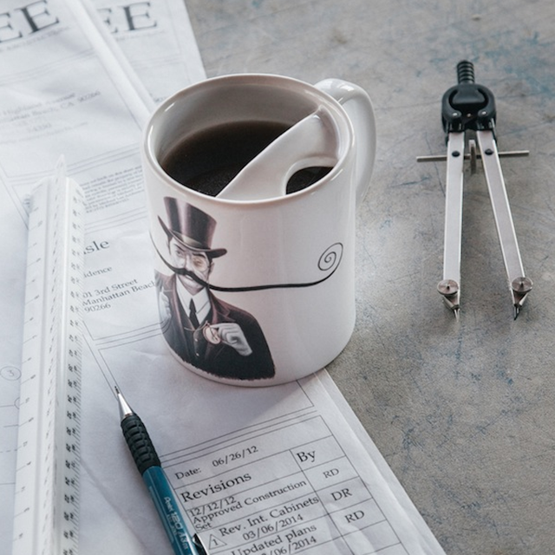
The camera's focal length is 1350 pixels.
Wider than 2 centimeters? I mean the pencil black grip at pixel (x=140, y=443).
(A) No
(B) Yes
A
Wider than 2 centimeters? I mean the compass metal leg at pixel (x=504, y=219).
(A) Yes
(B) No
B
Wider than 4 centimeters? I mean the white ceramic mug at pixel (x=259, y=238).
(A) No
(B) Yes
B
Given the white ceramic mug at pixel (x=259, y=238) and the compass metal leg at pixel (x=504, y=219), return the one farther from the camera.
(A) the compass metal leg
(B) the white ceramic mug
A
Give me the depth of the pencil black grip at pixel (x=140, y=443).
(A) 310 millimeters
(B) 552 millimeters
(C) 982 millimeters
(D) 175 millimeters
B
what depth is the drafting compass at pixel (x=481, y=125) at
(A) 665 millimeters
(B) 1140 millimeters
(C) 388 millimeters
A
